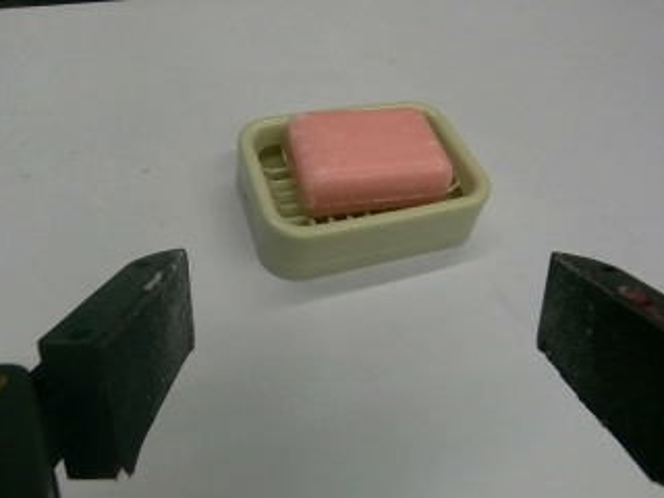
The 3D distance between the spot at pixel (252,405) and the spot at pixel (555,353) comes to 12.9 centimetres.
Between the spot at pixel (316,374) and the spot at pixel (25,54), the object deeper in the scene is the spot at pixel (25,54).
The camera sees the spot at pixel (538,297) at a depth of 23.9 centimetres.
In this photo, of the spot at pixel (555,353) and the spot at pixel (252,405), the more distant one is the spot at pixel (252,405).
Between the spot at pixel (391,88) and the spot at pixel (366,135), the more distant from the lens is the spot at pixel (391,88).
The real-world distance between the spot at pixel (316,374) and the spot at pixel (538,297) is approximately 12.6 centimetres.
